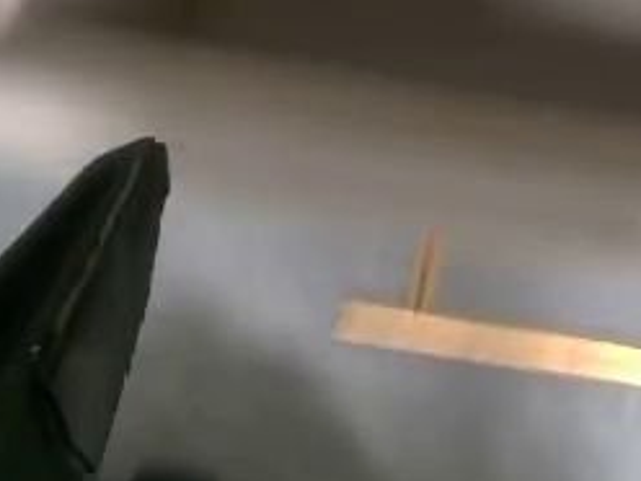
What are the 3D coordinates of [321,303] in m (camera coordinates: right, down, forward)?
(0.004, 0.052, 0.712)

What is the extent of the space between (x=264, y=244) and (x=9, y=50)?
491 mm

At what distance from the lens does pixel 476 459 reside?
68.6 cm

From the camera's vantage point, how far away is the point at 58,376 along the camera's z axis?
0.295ft

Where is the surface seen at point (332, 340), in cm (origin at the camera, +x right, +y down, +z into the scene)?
(1.2, 8.1, 70.8)

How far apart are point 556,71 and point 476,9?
0.149 ft

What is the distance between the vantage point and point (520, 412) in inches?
26.93

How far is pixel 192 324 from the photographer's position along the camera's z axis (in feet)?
2.38

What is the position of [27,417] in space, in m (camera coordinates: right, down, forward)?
(-0.027, 0.017, 0.085)

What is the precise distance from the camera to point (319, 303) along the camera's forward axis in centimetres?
71.2

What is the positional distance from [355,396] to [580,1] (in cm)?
42.4

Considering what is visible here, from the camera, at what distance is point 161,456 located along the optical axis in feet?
2.39

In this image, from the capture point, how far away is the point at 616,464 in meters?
0.67

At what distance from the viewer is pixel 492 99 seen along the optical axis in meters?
0.37

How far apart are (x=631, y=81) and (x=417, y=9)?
0.10 m

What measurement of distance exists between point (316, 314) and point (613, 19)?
40.8 centimetres

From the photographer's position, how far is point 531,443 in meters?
0.68

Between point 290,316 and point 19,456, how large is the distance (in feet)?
2.07
